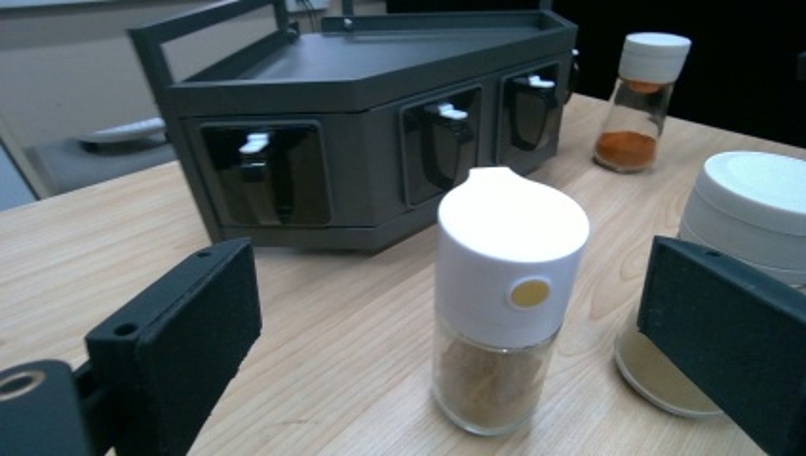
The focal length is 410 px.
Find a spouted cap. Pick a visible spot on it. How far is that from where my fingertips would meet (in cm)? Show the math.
Where the fingertips would meet: pixel (438, 256), depth ~ 11.4 cm
Spouted cap: pixel (504, 304), depth ~ 17.4 cm
Forward = object depth - fingertip depth = 17.4 - 11.4 = 6.0 cm
Right of the fingertips ~ 3.3 cm
Down from the fingertips ~ 2.5 cm
Distance = sqrt(forward**2 + right**2 + down**2) = sqrt(6.0**2 + 3.3**2 + 2.5**2) = 7.3 cm
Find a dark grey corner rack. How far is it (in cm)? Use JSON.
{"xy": [381, 86], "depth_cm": 28.8}
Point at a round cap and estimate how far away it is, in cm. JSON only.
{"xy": [751, 228], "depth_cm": 16.9}
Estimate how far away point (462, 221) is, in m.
0.177
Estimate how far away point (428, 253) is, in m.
0.370
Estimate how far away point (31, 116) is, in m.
1.306
